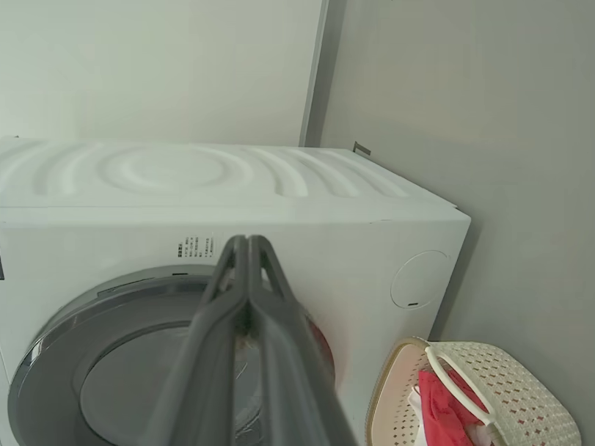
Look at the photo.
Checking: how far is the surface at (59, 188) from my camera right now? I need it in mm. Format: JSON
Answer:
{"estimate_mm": 370}
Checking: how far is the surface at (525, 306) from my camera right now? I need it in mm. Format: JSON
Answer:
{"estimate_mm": 480}
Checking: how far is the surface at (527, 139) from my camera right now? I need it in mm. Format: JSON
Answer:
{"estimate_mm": 458}
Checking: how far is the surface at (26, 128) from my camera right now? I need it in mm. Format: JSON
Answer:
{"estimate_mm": 734}
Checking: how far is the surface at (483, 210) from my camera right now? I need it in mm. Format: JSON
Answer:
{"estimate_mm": 518}
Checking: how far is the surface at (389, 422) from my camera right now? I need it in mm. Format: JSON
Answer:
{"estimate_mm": 616}
